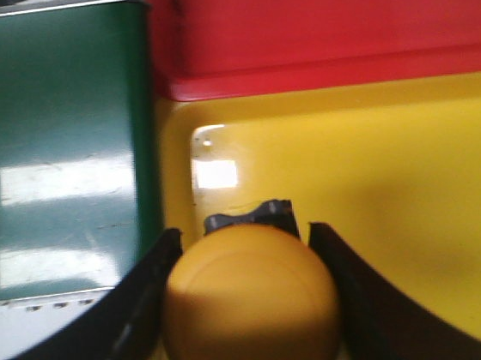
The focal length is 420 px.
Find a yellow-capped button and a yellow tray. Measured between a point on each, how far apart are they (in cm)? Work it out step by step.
Yellow-capped button: at (252, 295), depth ≈ 8.1 cm
Yellow tray: at (400, 189), depth ≈ 28.1 cm
Difference across the image ≈ 10.2 cm
Depth difference = 28.1 - 8.1 = 20.0 cm
Straight-line distance = sqrt(difference across the image^2 + depth difference^2) = sqrt(10.2^2 + 20.0^2) = 22.5 cm
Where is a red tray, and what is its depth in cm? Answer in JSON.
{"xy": [341, 17], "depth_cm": 29.1}
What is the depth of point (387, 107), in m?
0.284
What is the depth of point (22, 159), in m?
0.225
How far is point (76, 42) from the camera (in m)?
0.227
